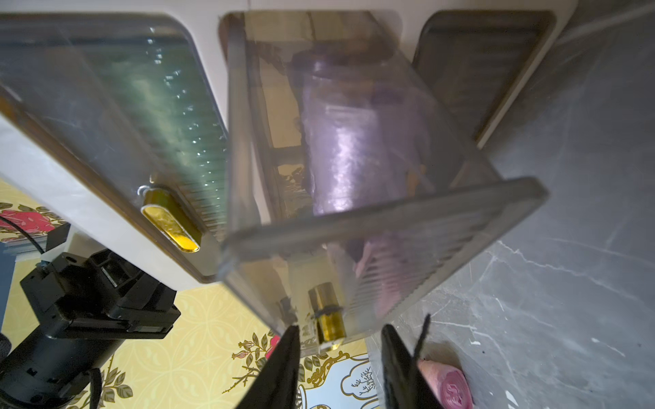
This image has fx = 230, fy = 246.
Q1. By how much, and which way, is the pink roll near (444,378) off to the side of the gripper (m)? Just the number. Count right as positive.
A1. 0.107

Q2. Tell me the distance between the camera and the pink roll near (444,378). In m, please. Just the number.
A2. 0.223

Q3. In the gripper's own coordinates, how far up or down is the pink roll near (444,378) from its approach axis (m)? Just the number. Count down as positive.
A3. 0.152

